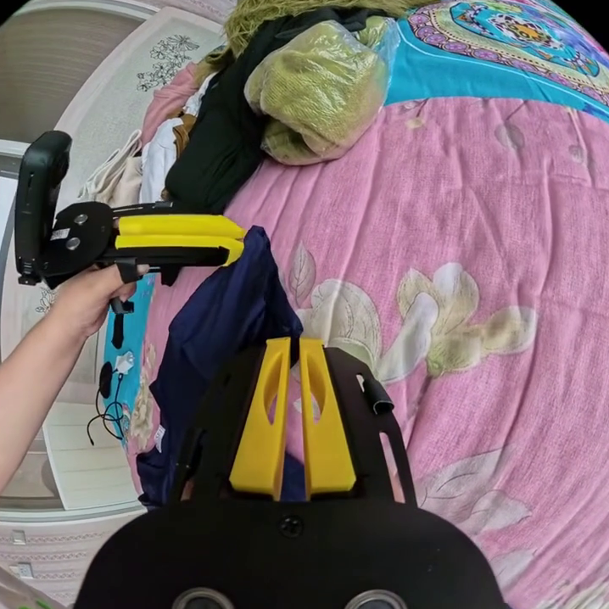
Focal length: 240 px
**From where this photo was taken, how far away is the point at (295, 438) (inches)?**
Approximately 6.8 inches.

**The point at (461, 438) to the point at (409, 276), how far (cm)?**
Approximately 10.6 centimeters.

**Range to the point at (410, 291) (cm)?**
Approximately 14.7 centimeters.

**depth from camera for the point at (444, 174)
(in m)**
Approximately 0.144 meters.

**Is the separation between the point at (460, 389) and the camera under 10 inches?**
Yep.

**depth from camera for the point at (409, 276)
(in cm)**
Approximately 14.9 centimeters.

